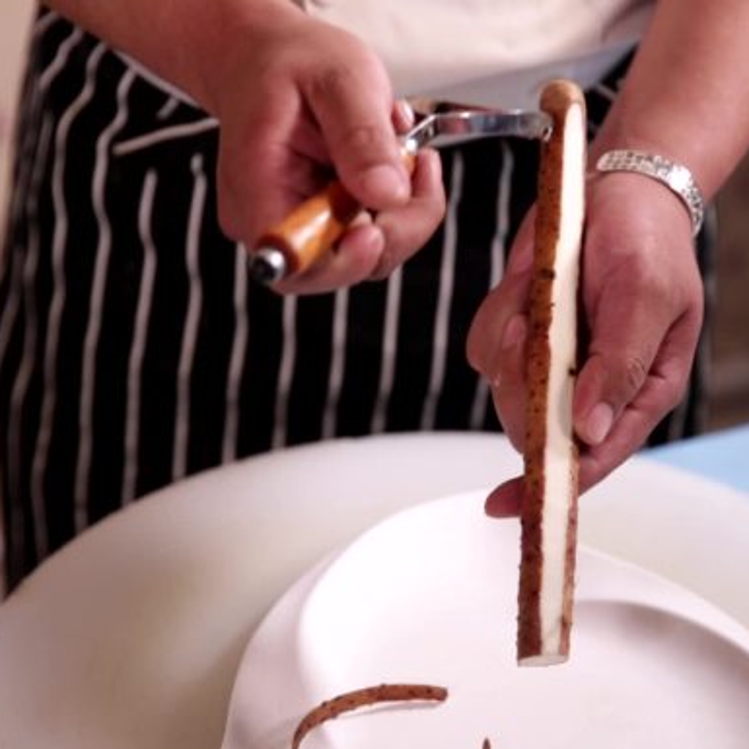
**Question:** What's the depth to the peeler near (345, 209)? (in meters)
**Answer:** 1.22

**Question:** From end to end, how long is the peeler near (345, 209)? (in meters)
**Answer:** 0.17

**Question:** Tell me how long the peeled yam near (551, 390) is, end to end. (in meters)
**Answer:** 0.31

